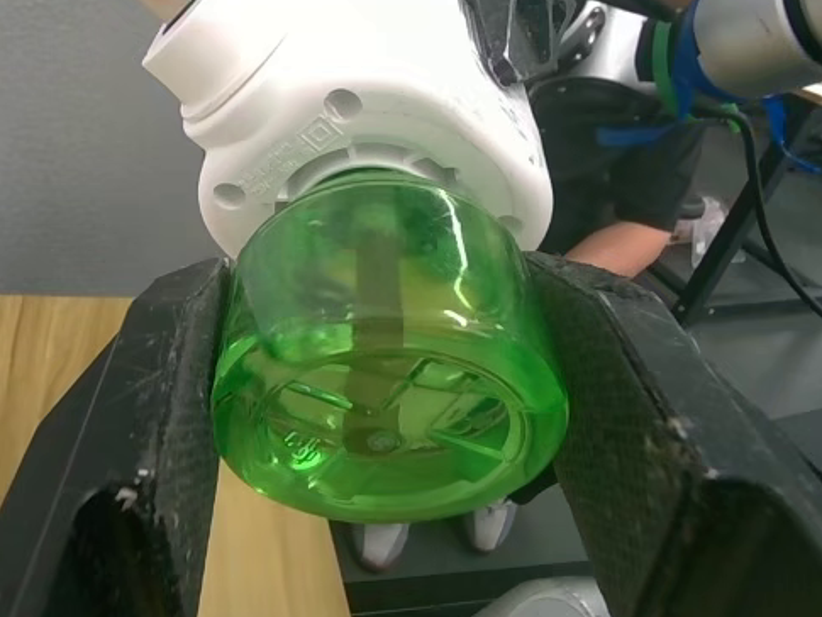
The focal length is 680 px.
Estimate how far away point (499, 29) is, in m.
0.126
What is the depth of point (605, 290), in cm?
7.8
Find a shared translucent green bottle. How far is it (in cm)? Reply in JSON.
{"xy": [387, 390], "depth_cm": 8.1}
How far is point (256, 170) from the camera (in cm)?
10.9
